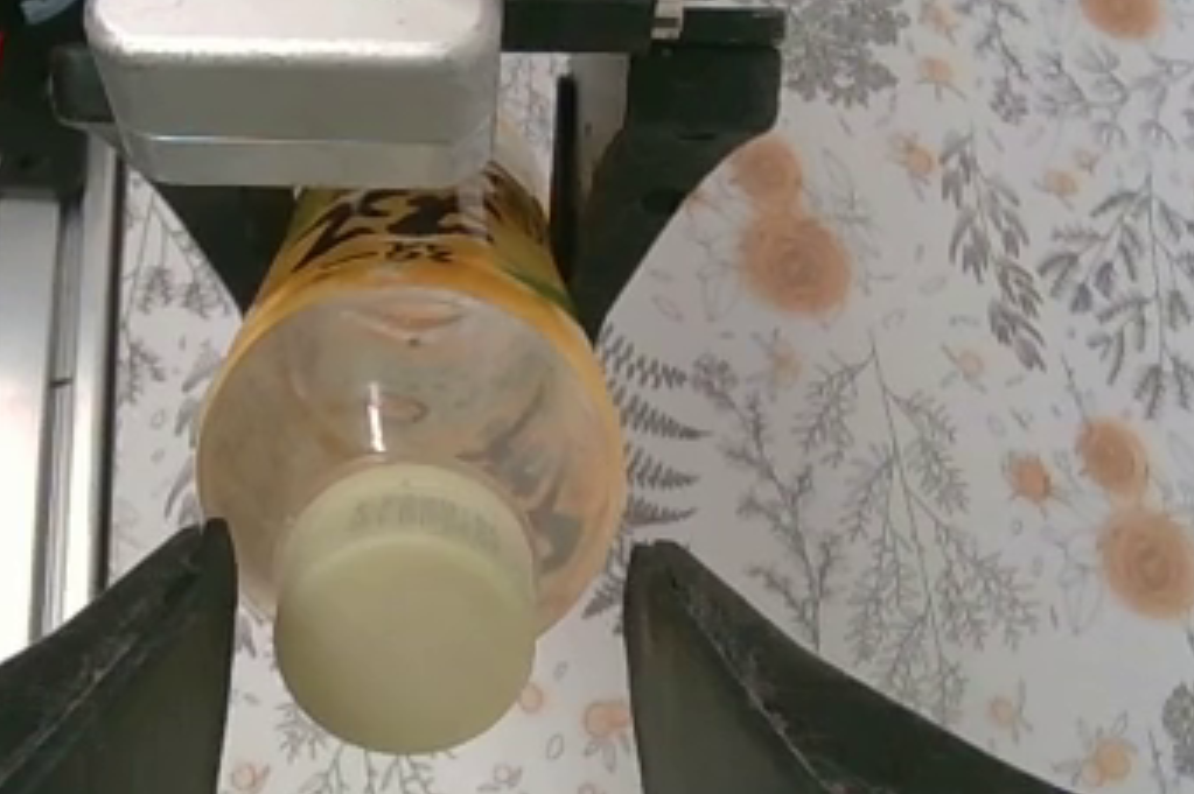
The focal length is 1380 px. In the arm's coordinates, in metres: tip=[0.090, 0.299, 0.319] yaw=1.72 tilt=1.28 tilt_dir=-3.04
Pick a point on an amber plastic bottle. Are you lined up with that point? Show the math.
Amber plastic bottle: at (411, 344)
Where the gripper would land if lowered vertically: (422, 576)
Offset right in the picture ~ 0.000 m
Offset up in the picture ~ 0.035 m
Picture right, in the arm's axes = (cos(yaw), sin(yaw)) = (cos(1.72), sin(1.72)) = (-0.149, 0.989)
Picture up, in the arm's axes = (-sin(yaw), cos(yaw)) = (-0.989, -0.149)
Move = offset right * picture right + offset up * picture up = 0.000 * (-0.149, 0.989) + 0.035 * (-0.989, -0.149) = (-0.035, -0.005) m
Goal = tip + move = (0.090, 0.299) + (-0.035, -0.005) = (0.055, 0.294) m
Distance to move = sqrt((-0.035)**2 + (-0.005)**2) = 0.035 m
Lined up (within 0.02 m)? 0.035 >= 0.02, so no
